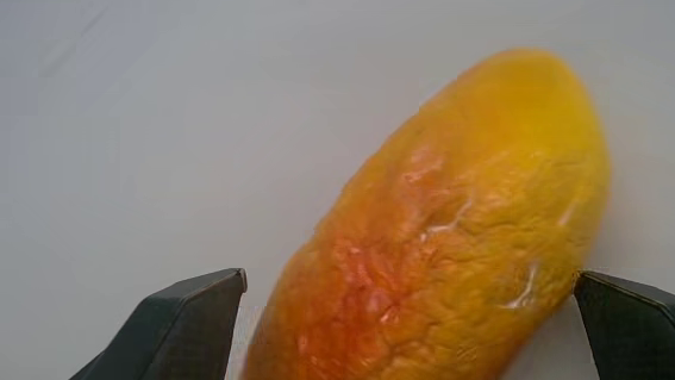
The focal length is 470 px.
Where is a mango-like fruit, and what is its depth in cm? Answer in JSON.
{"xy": [450, 245], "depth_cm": 7.6}
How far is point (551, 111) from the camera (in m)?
0.09
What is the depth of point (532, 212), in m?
0.08
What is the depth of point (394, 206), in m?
0.08
